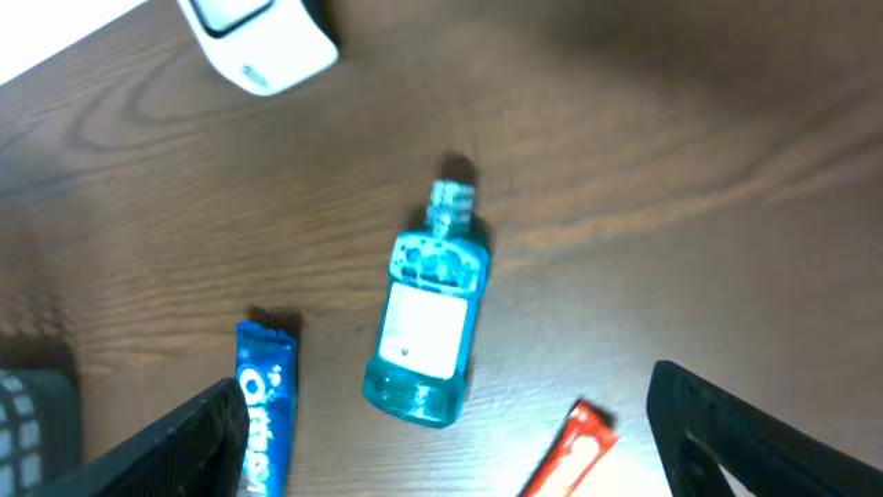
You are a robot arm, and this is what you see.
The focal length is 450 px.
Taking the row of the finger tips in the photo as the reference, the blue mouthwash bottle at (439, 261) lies above it.
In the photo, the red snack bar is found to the right of the gripper.
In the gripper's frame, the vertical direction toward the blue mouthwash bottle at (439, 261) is down.
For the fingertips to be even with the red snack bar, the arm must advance 15 cm.
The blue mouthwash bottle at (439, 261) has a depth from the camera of 31 cm.
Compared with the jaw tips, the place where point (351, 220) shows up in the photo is higher.
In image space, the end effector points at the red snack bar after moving down.
